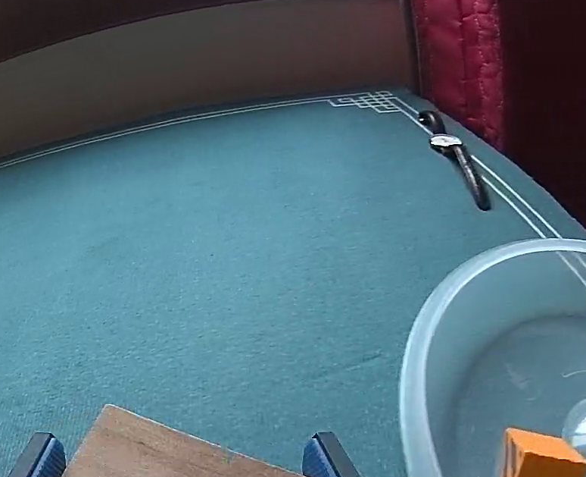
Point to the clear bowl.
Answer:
(449, 315)

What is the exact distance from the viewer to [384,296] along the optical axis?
0.840ft

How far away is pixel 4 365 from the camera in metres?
0.219

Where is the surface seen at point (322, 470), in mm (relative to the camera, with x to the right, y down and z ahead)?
(9, 54, 100)

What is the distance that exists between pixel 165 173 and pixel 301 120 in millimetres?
163

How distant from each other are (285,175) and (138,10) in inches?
12.60

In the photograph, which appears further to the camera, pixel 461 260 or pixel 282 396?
pixel 461 260

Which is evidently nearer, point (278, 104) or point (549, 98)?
point (549, 98)

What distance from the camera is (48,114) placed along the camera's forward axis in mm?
535

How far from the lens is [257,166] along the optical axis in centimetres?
40.1

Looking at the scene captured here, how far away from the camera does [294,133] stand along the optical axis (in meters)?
0.458

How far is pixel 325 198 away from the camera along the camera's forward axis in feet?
1.140

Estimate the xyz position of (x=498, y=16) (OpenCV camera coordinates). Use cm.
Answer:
(19.2, -20.1, 35.6)

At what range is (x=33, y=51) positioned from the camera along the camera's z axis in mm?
496

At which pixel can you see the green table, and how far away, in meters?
[185, 255], 0.296 meters

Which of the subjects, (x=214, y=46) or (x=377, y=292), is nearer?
(x=377, y=292)

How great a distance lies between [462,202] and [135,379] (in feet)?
0.860

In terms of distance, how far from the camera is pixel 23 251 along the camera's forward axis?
0.317m

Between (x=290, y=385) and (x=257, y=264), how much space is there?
95mm
